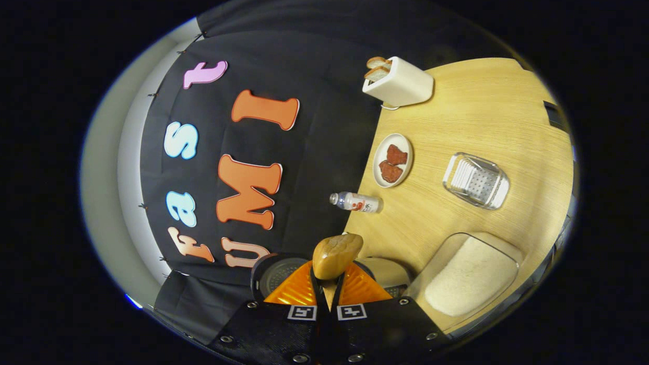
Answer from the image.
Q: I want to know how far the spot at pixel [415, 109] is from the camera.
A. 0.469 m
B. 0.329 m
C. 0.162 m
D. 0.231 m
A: A
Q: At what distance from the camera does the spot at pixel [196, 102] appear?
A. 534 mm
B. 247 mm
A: A
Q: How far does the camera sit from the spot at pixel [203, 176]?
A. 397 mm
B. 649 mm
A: B
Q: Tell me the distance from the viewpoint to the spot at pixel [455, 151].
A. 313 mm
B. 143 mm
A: A
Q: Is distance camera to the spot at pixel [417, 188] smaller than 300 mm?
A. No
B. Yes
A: A
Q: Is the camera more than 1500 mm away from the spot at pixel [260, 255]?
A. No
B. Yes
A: A
